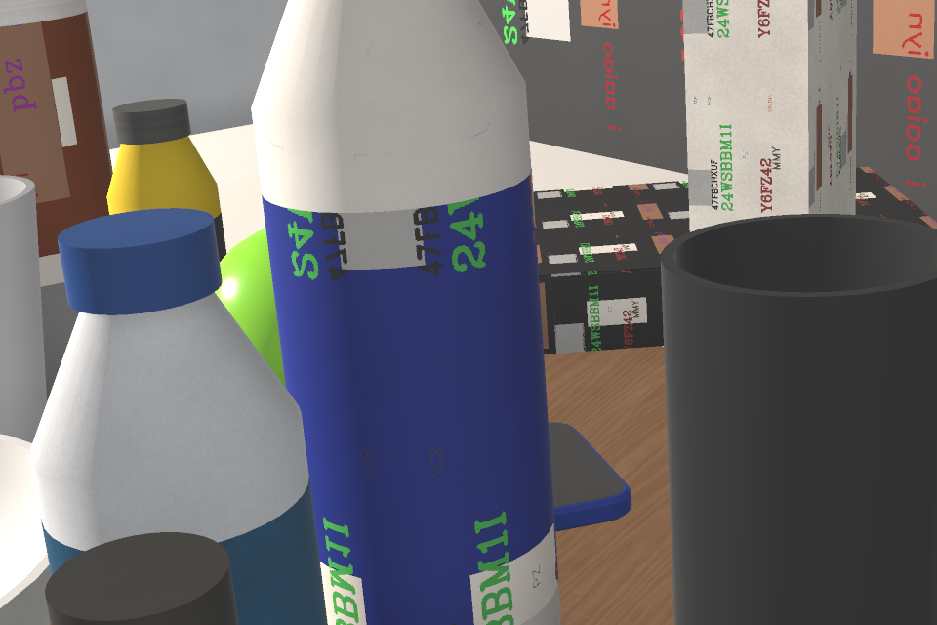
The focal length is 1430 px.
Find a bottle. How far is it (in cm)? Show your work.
Pixel: (174, 417)
Endpoints: (33, 441), (299, 409)
Apparent span = sqrt((299 - 33)^2 + (441 - 409)^2) = 268 px
True span ≈ 5.2 cm
Distance from the camera = focal length * true span / apparent span = 1430 * 5.2 / 268 = 27.7 cm
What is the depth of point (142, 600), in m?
0.23
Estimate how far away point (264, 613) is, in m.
0.28
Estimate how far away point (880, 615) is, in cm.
30.8
